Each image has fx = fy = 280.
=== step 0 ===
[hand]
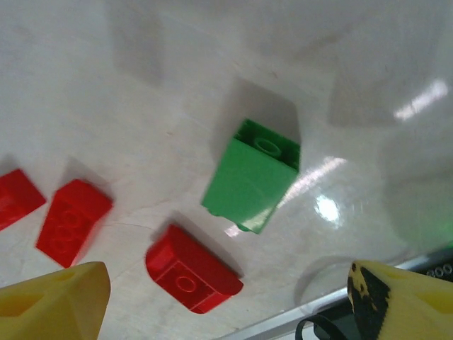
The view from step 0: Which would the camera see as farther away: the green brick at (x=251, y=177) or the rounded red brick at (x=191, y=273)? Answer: The rounded red brick is deeper.
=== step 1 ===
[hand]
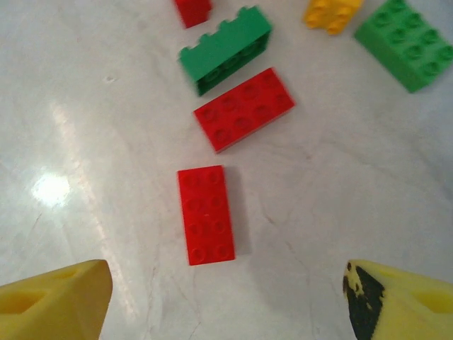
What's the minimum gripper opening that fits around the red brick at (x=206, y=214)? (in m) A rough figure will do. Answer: I'd say 0.03 meters.
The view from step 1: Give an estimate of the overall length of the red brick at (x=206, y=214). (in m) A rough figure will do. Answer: It's about 0.06 meters long.
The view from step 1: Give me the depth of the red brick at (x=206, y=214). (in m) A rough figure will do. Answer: The red brick at (x=206, y=214) sits about 0.18 meters away.
